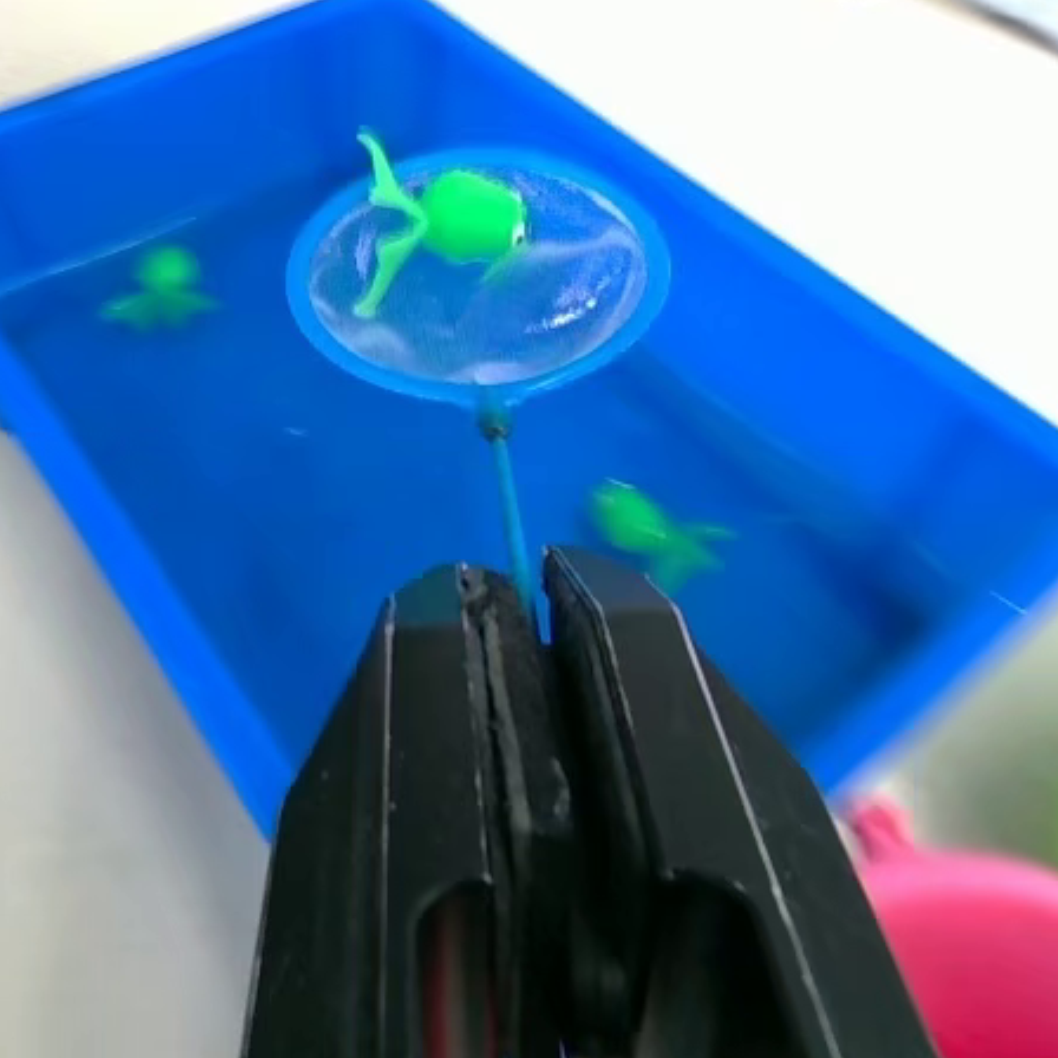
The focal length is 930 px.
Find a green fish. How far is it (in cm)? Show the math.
Pixel: (636, 527)
Edges: (590, 513), (713, 568)
Size in the image = √((713 − 590)² + (568 − 513)²) = 135 px
Real size ≈ 3.8 cm
Distance = focal length × real size / size in the image = 930 × 3.8 / 135 = 26.2 cm
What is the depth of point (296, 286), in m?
0.178
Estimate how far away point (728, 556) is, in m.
0.262
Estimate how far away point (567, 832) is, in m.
0.061
